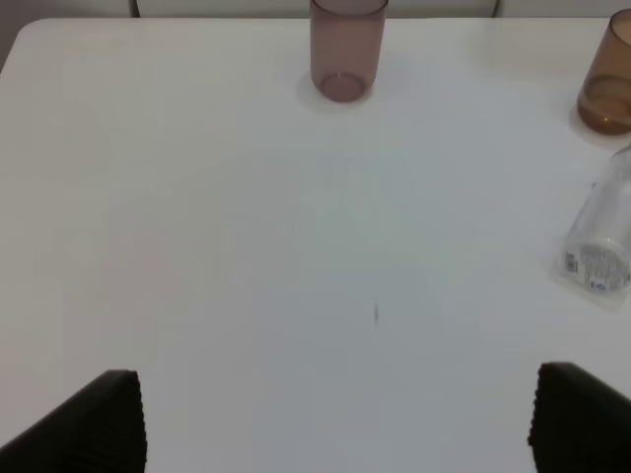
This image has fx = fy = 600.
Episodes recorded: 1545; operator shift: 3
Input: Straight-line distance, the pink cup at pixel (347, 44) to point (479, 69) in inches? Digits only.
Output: 6.2
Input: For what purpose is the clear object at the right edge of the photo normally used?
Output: It appears to be a clear plastic bottle, which is normally used for holding liquids such as drinking water.
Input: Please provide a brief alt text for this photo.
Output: Two tinted cups and a clear bottle on a white table
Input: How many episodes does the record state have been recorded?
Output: 1545 episodes
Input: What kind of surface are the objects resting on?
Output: The objects are resting on a plain, smooth white surface.
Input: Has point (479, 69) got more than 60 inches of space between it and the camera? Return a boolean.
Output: false
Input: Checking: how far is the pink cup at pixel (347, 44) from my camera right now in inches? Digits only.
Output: 19.3
